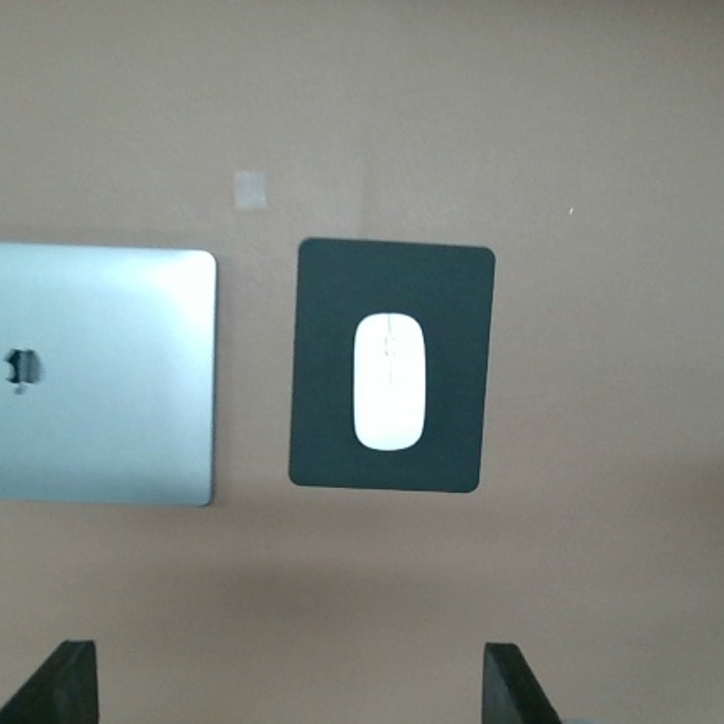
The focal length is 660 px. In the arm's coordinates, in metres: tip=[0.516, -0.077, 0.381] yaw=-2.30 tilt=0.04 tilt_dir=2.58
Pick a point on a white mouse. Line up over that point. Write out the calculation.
White mouse: pixel (389, 340)
Where the gripper would land: (317, 423)
Error right in the picture ≈ 0.061 m
Error up in the picture ≈ 0.069 m
Picture right, in the arm's axes = (cos(yaw), sin(yaw)) = (cos(-2.30), sin(-2.30)) = (-0.666, -0.746)
Picture up, in the arm's axes = (-sin(yaw), cos(yaw)) = (0.746, -0.666)
Move = error right × picture right + error up × picture up = 0.061 × (-0.666, -0.746) + 0.069 × (0.746, -0.666) = (0.011, -0.091) m
Goal = tip + move = (0.516, -0.077) + (0.011, -0.091) = (0.527, -0.168) m
Length of the move = √(0.011² + (-0.091)²) = 0.092 m
Already lined up (within 0.02 m)? 0.092 ≥ 0.02, so no
